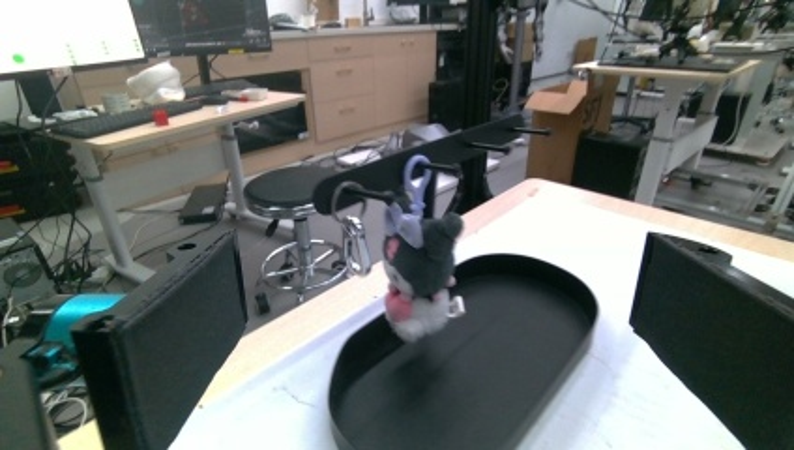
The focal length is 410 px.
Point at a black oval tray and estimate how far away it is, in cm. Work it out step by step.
Position in the image: (454, 390)
Opposite edges: (341, 352), (583, 352)
Span in pixels = 583 - 341 = 242 px
Real span ≈ 20.5 cm
Distance from the camera = focal length · real span / span in pixels = 410 · 20.5 / 242 = 34.7 cm
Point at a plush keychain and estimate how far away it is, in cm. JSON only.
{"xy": [420, 239], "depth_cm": 30.3}
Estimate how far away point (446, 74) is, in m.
3.50
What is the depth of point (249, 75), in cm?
237.2
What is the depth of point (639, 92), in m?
3.85
